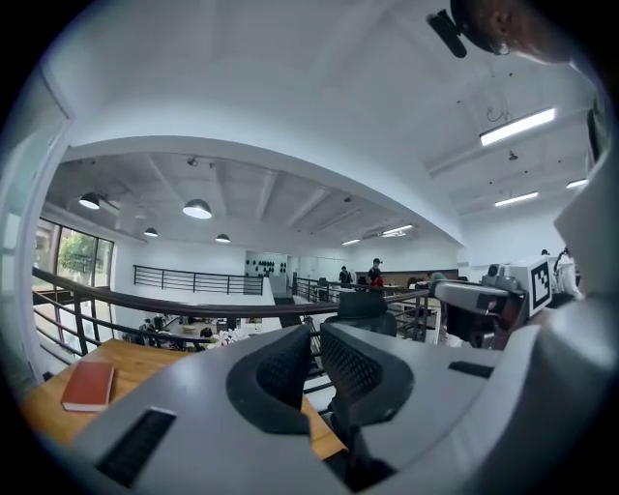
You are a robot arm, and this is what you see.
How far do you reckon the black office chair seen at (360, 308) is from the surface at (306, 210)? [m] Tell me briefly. Best guess: 4.09 m.
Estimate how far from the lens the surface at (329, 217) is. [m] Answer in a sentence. Its depth is about 4.99 m.
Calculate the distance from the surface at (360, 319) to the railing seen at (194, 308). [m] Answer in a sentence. They're about 1.00 m apart.
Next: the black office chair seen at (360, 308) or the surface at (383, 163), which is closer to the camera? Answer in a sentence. That's the black office chair seen at (360, 308).
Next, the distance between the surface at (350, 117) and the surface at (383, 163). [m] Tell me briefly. Around 0.79 m, point to point.
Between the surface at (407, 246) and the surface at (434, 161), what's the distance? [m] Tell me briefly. Straight line: 3.09 m.
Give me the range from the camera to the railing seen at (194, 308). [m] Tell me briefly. 0.70 m.
